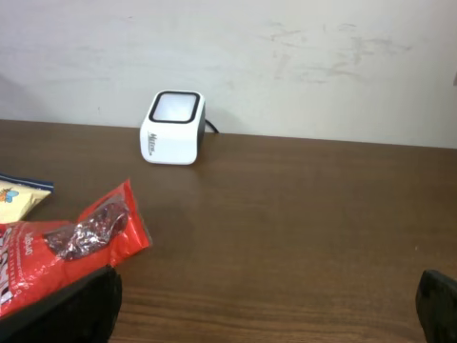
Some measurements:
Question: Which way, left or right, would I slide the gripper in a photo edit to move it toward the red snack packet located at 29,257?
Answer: left

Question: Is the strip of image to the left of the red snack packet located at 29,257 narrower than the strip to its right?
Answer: yes

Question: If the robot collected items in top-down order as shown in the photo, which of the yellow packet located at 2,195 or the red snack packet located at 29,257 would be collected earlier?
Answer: the yellow packet

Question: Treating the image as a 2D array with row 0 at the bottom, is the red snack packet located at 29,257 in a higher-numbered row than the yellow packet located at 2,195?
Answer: no

